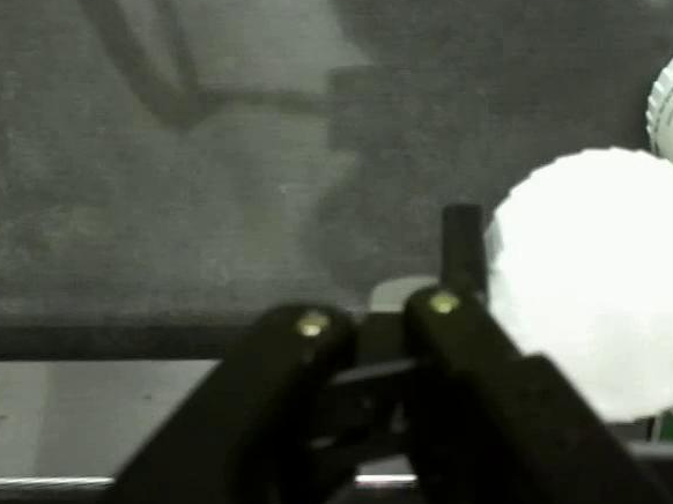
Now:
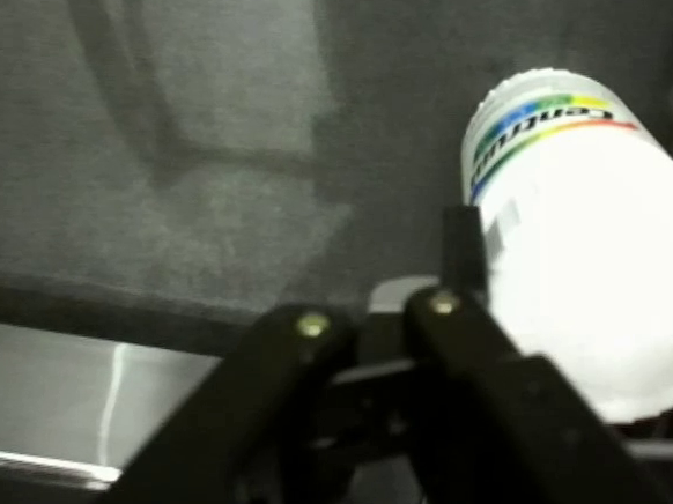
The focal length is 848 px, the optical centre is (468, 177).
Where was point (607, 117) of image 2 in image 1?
out of view
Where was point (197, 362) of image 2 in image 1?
hidden
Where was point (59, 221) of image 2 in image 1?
[283, 258]
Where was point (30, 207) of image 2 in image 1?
[256, 250]
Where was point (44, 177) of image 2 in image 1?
[265, 221]
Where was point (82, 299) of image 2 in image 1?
hidden
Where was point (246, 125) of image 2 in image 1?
[438, 142]
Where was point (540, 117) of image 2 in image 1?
out of view
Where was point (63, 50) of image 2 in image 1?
[264, 105]
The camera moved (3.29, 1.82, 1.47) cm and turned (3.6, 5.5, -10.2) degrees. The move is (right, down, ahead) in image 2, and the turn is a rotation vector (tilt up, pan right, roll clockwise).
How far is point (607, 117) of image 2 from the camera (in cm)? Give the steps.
Match in image 1: out of view, so can't triangulate
Estimated depth: about 20.0 cm
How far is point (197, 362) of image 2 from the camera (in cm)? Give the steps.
Match in image 1: hidden, so can't triangulate
Estimated depth: about 26.2 cm
